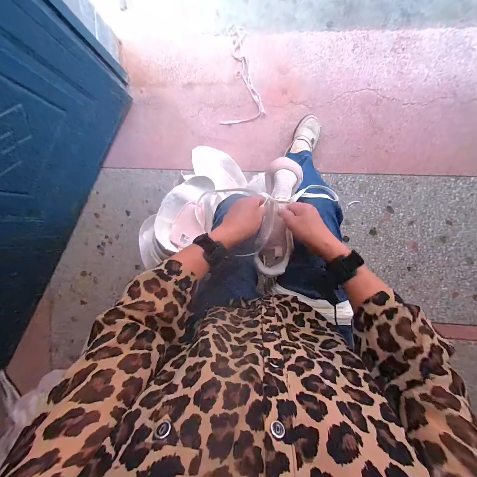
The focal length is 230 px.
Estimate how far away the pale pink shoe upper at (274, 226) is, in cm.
49.3
